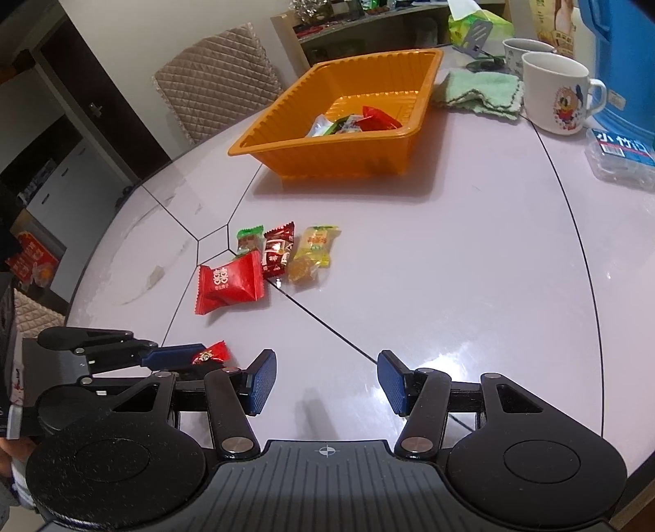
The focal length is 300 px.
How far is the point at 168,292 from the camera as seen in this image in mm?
322

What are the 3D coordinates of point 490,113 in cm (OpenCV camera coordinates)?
(20.8, -21.5, 30.5)

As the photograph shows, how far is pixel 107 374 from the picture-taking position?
0.289 m

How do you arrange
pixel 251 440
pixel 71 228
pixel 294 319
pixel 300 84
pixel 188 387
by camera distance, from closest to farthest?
1. pixel 251 440
2. pixel 188 387
3. pixel 294 319
4. pixel 300 84
5. pixel 71 228

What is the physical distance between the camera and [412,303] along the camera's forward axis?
0.704ft

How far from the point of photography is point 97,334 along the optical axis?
0.195 metres

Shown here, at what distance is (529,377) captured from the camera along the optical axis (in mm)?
156

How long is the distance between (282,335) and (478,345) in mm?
146

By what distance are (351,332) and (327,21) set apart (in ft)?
3.705

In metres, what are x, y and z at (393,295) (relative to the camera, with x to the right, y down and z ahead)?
(0.049, 0.009, 0.224)

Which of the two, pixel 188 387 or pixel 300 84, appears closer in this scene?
pixel 188 387

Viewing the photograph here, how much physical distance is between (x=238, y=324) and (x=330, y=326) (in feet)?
0.284

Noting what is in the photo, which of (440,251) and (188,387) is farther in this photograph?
(440,251)

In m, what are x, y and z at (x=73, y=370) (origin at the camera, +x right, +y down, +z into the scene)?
(-0.165, 0.057, 0.142)

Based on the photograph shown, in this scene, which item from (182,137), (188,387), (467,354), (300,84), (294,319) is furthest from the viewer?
(182,137)

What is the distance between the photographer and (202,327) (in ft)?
0.896

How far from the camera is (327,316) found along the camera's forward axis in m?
0.233

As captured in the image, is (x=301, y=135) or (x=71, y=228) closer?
(x=301, y=135)

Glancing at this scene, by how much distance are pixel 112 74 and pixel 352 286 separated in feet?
4.895

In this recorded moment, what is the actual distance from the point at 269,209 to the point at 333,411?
23.1cm

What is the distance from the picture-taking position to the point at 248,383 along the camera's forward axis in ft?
0.311

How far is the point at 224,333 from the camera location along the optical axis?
10.24 inches

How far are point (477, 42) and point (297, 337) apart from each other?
527 millimetres
